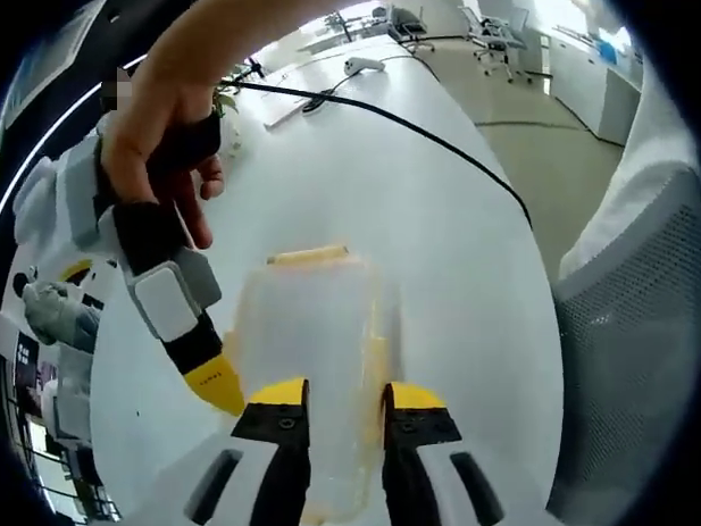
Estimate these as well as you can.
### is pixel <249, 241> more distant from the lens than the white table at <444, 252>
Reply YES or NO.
YES.

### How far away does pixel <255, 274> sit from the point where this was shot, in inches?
11.2in.

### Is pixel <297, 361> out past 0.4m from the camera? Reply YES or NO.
NO.

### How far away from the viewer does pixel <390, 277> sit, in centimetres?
21.9cm.

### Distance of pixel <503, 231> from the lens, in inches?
7.8in.

